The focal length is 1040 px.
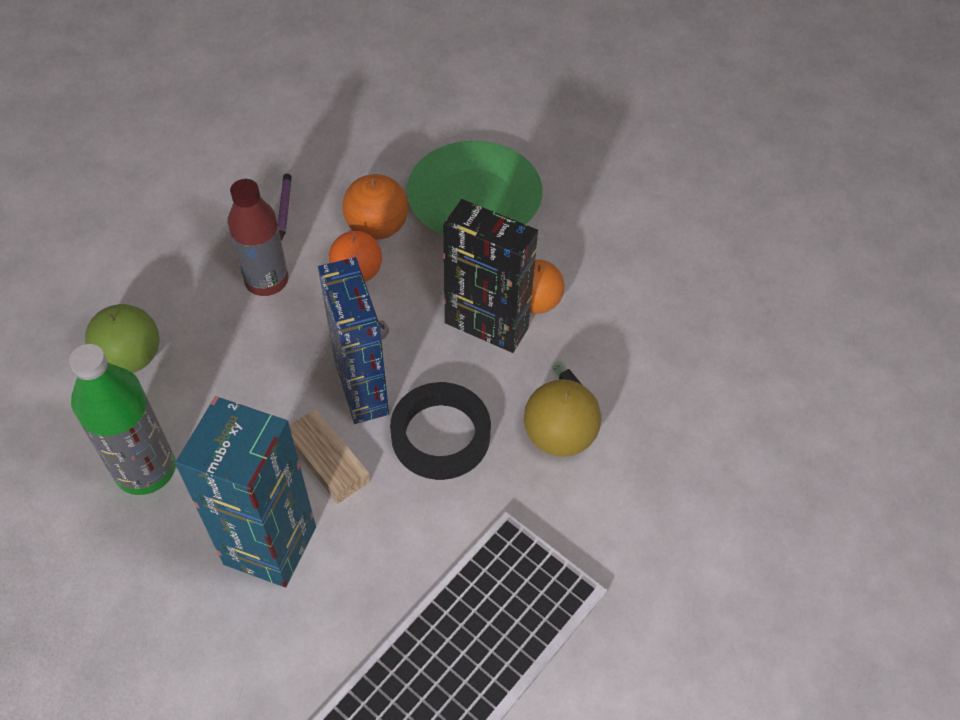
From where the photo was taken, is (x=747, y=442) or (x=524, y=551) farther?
(x=747, y=442)

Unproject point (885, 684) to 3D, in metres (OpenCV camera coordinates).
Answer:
(0.383, 0.307, 0.980)

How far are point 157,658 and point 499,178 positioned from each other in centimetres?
70.3

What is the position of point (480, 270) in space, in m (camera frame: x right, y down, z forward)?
(0.001, -0.094, 1.090)

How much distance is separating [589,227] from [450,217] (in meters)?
0.282

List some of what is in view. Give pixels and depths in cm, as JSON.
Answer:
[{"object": "bottle", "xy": [120, 422], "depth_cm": 96.2}]

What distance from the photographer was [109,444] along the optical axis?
986 millimetres

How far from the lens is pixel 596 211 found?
1306 mm

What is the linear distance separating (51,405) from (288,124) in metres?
0.489

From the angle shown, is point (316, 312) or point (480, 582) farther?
point (316, 312)

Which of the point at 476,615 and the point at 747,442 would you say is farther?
the point at 747,442

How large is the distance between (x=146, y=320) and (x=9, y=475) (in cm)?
21.3

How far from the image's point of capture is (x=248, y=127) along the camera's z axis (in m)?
1.377

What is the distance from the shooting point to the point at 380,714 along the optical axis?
0.942 m

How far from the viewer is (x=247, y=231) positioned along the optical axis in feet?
3.705

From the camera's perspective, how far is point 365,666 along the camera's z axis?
96.6 cm

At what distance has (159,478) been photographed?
41.97 inches

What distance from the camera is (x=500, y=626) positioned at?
987mm
